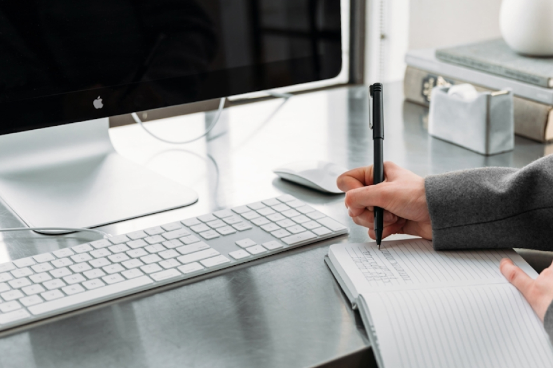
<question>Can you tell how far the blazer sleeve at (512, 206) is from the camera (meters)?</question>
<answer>Approx. 0.954 m.</answer>
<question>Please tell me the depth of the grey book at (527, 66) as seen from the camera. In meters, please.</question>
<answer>Approx. 1.313 m.</answer>
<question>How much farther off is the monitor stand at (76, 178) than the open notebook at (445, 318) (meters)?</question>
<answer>Approx. 0.250 m.</answer>
